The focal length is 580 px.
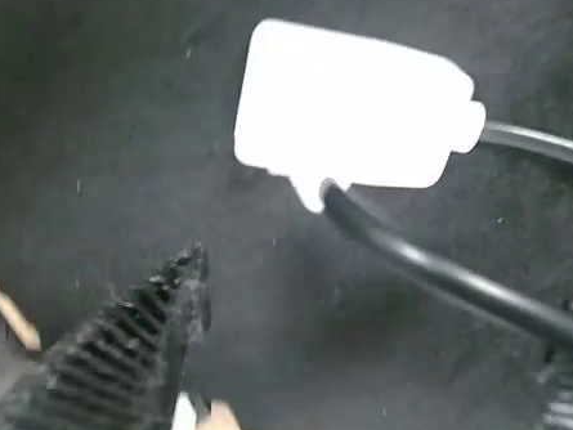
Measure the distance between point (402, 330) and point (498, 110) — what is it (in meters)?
0.07

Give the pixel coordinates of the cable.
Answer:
[495, 298]

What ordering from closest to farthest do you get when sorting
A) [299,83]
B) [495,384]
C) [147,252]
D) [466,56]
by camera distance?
[299,83] < [466,56] < [147,252] < [495,384]

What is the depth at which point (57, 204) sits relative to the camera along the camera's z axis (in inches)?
6.28

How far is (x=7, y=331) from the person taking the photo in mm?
184

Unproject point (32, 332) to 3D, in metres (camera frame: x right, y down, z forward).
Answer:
(-0.081, 0.037, 0.184)

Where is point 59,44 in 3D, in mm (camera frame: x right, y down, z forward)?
(-55, -41, 137)

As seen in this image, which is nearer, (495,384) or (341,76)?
(341,76)

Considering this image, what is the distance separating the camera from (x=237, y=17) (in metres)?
0.14

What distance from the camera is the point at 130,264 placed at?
17.1cm

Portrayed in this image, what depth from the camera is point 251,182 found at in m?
0.16

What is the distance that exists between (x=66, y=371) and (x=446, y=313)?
0.12m

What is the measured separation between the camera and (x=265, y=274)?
17.3 cm

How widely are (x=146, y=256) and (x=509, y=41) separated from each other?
0.11 meters

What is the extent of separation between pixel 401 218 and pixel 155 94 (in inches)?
2.92

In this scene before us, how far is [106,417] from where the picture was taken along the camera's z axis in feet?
0.28

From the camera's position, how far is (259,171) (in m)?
0.16

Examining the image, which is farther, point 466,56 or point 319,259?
point 319,259
